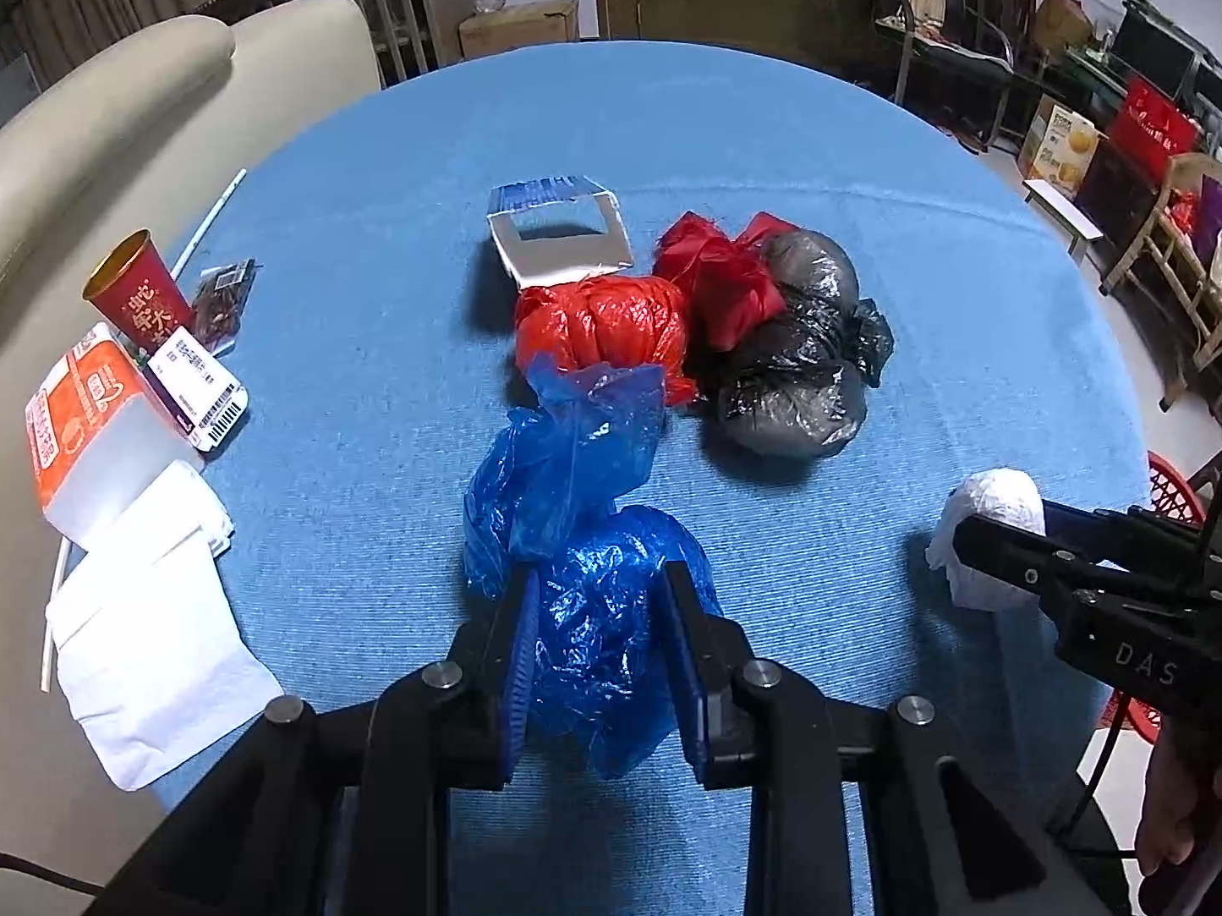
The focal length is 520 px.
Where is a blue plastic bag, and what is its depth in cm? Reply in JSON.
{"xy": [541, 496], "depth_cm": 12.6}
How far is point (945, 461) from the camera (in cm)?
20.2
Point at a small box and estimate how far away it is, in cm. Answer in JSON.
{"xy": [546, 22], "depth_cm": 155.8}
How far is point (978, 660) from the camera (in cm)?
15.4
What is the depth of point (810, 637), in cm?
17.1
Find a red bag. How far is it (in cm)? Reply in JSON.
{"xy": [602, 320], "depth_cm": 19.8}
